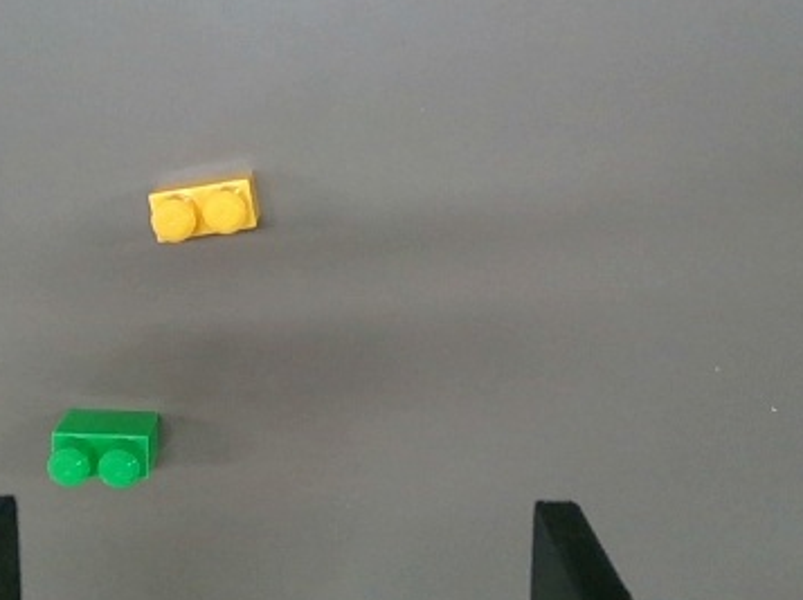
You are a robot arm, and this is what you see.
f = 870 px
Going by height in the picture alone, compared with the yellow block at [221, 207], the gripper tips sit lower.
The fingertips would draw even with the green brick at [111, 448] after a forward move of 38.4 centimeters.
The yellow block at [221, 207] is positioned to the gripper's left.
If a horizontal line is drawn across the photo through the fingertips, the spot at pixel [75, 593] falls below it.
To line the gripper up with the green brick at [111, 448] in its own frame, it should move 13.4 centimeters left and 13.9 centimeters down.
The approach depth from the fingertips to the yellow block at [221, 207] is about 36.9 centimeters.
